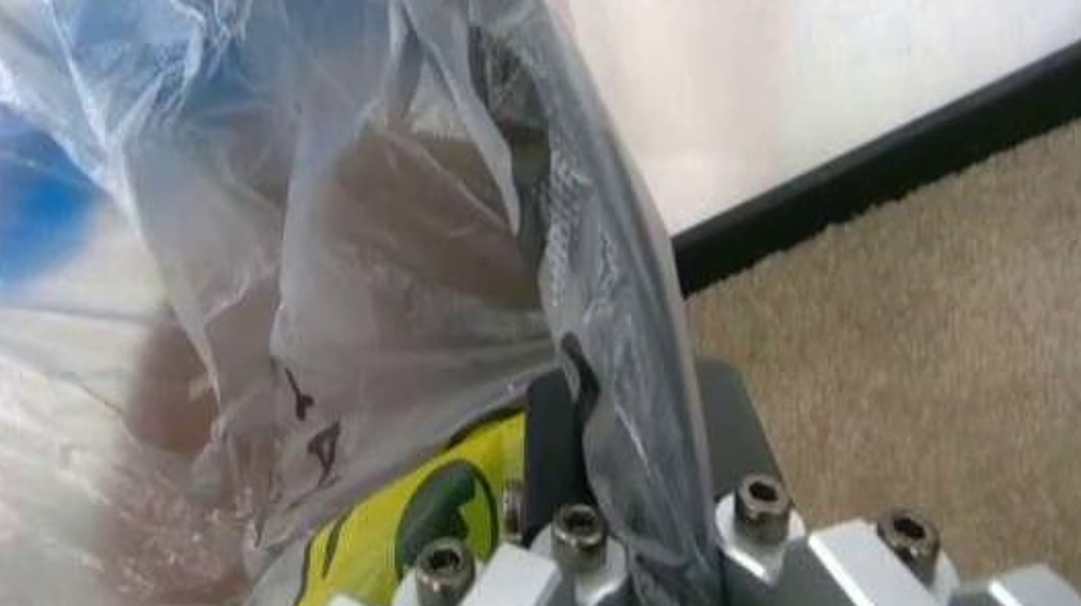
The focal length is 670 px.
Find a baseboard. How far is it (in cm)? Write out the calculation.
Position in the image: (1075, 81)
Opposite edges: (921, 117), (948, 173)
Size in pixels = √((948 - 921)² + (173 - 117)²) = 62 px
True size ≈ 4.5 cm
Distance = focal length · true size / size in pixels = 670 · 4.5 / 62 = 48.6 cm
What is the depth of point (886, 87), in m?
0.447
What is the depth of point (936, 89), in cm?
45.2
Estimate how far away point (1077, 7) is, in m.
0.427
